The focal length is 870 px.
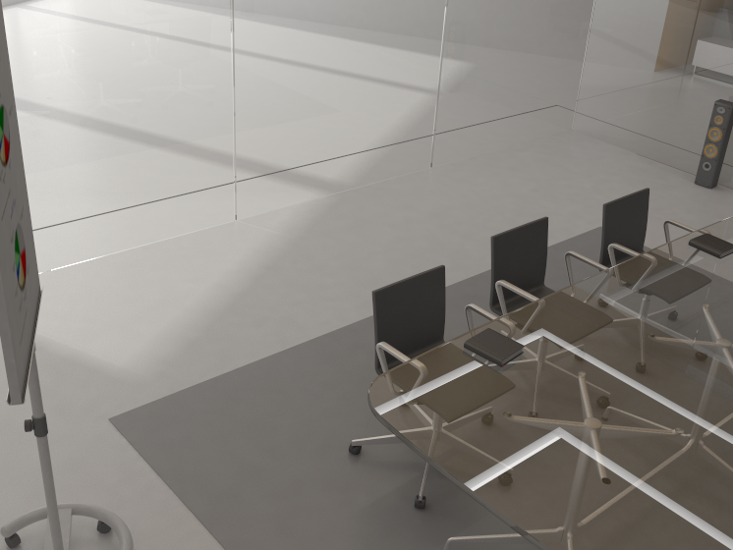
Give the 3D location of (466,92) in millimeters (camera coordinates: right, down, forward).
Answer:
(811, -1481, 7055)

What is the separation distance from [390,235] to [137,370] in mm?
2177

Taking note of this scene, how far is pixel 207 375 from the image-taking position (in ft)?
14.5

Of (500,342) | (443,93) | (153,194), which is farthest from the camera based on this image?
(443,93)

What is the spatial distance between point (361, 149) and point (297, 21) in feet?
3.88

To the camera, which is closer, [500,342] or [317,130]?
[500,342]

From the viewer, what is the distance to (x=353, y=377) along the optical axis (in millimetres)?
4477

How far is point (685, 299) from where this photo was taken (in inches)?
154

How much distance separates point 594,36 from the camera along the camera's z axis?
7.75 metres

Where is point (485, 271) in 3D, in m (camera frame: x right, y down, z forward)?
(0.77, -0.02, 5.58)

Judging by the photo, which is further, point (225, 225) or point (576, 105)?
point (576, 105)

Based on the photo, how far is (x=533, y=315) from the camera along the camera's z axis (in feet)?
12.2

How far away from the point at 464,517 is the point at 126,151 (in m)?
3.04

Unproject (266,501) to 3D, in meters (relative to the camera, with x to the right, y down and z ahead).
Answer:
(-0.42, 0.95, 3.66)

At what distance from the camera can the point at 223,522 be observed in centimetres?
354

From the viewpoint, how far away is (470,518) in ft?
11.9

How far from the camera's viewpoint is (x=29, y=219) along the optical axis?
9.55 feet

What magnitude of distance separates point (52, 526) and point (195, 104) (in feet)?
9.98

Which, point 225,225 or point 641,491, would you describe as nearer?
point 641,491

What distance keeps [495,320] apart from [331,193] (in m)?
3.09

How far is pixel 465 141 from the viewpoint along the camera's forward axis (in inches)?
287

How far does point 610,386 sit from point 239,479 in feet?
5.30

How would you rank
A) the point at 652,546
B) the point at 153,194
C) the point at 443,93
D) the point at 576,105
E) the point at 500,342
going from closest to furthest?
the point at 652,546, the point at 500,342, the point at 153,194, the point at 443,93, the point at 576,105
